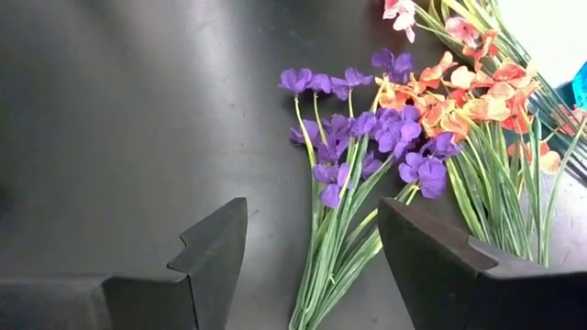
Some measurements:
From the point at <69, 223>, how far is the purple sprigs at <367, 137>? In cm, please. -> 24.5 cm
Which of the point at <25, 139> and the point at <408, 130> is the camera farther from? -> The point at <25, 139>
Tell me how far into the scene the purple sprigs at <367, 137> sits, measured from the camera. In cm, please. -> 22.8 cm
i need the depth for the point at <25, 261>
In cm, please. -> 22.6 cm
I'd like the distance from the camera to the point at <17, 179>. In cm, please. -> 24.8 cm
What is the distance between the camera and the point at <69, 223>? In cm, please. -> 23.6 cm
